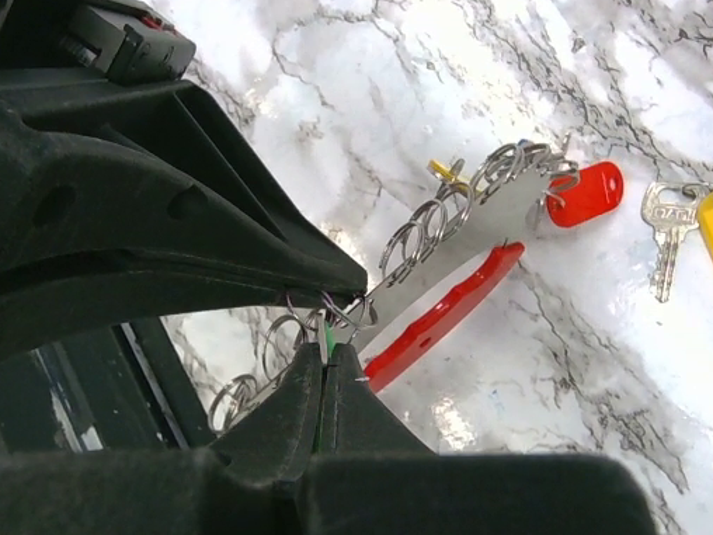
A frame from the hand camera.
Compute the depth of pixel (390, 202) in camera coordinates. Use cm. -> I'd say 29.0 centimeters.
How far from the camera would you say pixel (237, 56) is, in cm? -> It's roughly 32.4 centimeters from the lens.
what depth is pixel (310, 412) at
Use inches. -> The camera is 3.8 inches from pixel (310, 412).
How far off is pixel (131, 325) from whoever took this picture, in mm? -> Roughly 352 millimeters.
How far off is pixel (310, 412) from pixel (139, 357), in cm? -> It comes to 28.7 centimeters.
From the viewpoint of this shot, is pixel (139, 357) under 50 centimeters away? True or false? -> true
